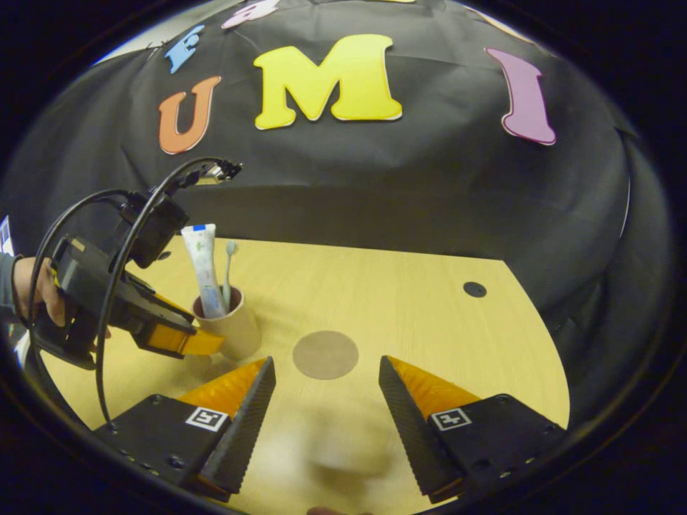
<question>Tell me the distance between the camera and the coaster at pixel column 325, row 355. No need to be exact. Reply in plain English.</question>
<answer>The coaster at pixel column 325, row 355 is at a depth of 30 cm.</answer>
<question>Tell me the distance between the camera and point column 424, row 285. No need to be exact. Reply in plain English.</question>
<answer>Point column 424, row 285 is at a depth of 44 cm.</answer>
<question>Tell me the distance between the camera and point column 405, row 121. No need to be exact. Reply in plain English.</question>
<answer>Point column 405, row 121 is at a depth of 37 cm.</answer>
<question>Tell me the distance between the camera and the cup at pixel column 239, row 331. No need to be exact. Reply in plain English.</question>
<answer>The cup at pixel column 239, row 331 is at a depth of 26 cm.</answer>
